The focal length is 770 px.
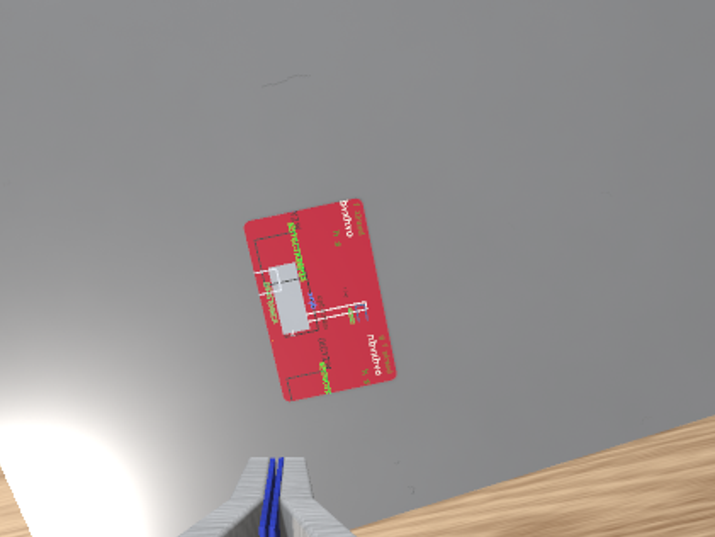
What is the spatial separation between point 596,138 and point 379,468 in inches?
7.12

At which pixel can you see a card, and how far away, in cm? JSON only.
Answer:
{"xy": [321, 299], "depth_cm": 34.9}

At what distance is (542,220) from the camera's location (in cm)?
35.1

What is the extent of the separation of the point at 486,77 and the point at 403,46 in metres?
0.038

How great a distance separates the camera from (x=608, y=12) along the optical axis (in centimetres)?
33.8

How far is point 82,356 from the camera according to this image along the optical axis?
0.347 metres

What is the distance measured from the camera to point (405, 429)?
0.362 m

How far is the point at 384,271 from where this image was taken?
0.350 m

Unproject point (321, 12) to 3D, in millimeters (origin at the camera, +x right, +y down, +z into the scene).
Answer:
(-15, -108, 330)

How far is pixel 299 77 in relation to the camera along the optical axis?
334mm

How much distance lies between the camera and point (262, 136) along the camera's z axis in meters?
0.337

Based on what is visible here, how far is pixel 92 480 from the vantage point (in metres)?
0.357

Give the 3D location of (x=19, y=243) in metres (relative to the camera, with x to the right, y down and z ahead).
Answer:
(-0.150, -0.011, 0.337)
